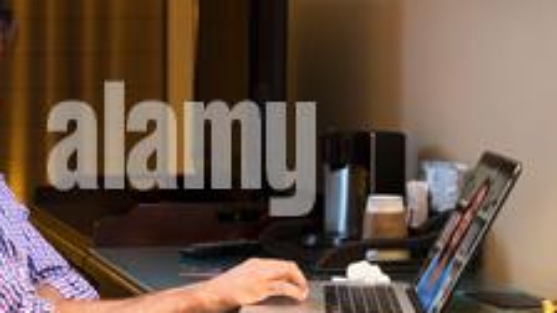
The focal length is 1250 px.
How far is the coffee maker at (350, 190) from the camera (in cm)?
248.8
